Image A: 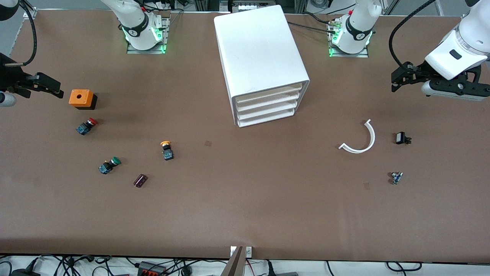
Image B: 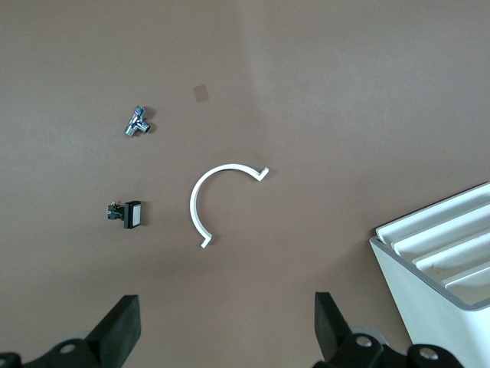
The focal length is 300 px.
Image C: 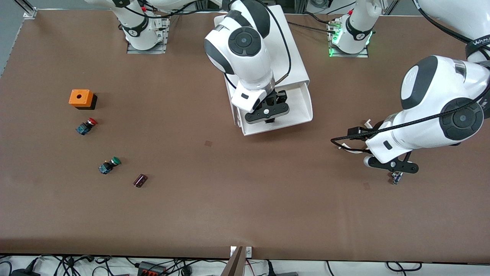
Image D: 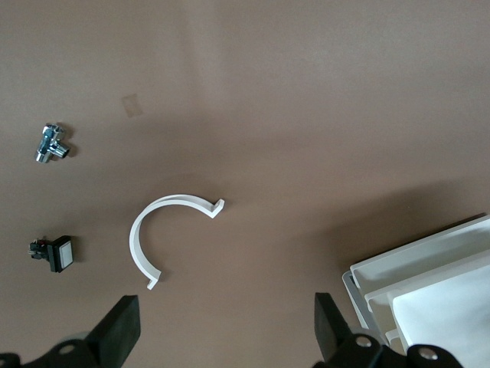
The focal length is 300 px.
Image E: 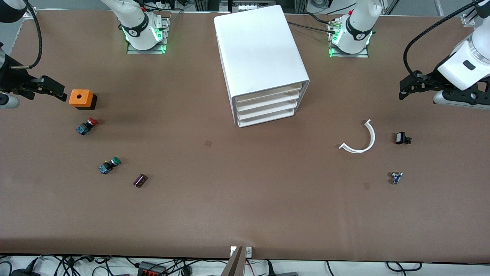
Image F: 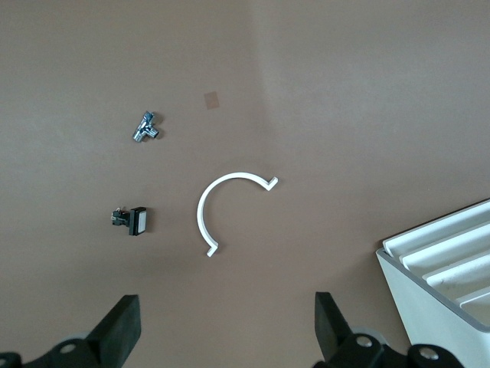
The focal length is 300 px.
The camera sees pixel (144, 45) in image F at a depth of 54.5 cm.
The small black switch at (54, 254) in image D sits 46.0 cm from the camera.
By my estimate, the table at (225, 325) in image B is 62.0 cm from the camera.
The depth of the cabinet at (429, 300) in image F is 41.8 cm.
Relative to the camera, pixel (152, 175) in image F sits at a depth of 57.3 cm.
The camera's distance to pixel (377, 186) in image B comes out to 58.2 cm.
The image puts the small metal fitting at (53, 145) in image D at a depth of 42.4 cm.
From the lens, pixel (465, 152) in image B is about 57.1 cm away.
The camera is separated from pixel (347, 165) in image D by 45.7 cm.
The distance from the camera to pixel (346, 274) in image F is 59.8 cm.
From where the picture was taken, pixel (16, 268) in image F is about 59.3 cm away.
